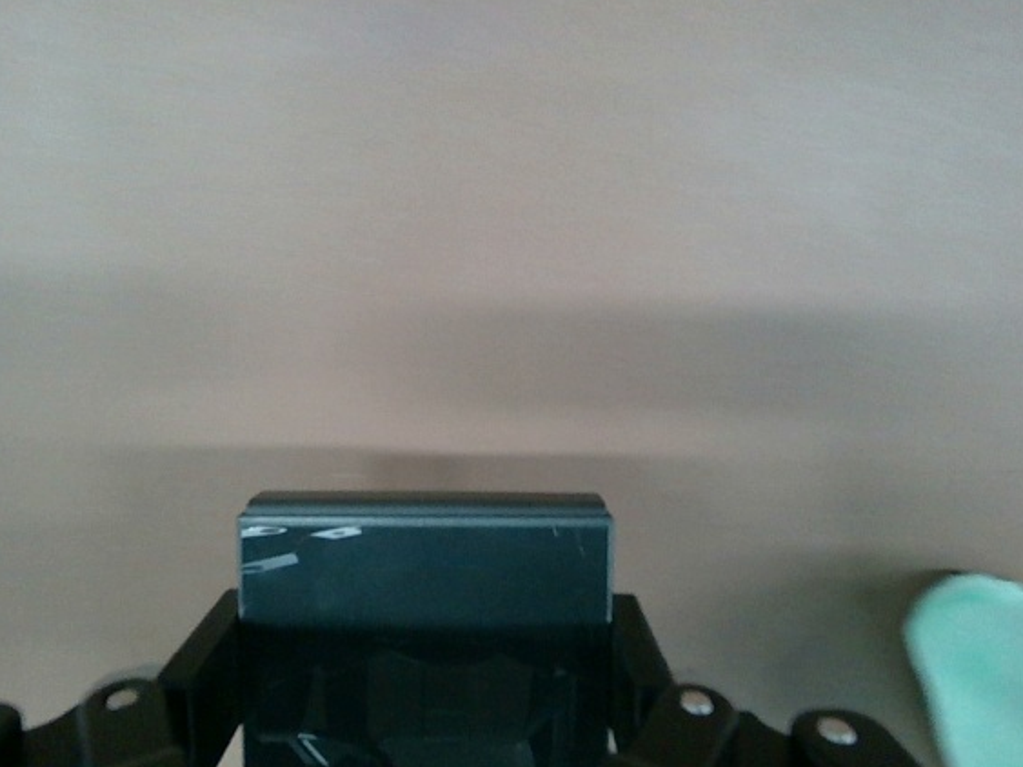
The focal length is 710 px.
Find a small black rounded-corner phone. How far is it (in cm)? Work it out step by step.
Pixel: (426, 624)
Edges: (240, 645), (607, 645)
Span in pixels = 607 - 240 = 367 px
Real span ≈ 7.1 cm
Depth = focal length × real span / span in pixels = 710 × 7.1 / 367 = 13.7 cm
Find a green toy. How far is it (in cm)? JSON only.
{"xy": [987, 678], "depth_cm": 20.0}
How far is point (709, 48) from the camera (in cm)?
19.2
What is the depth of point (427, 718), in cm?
13.6
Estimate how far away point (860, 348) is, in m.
0.211
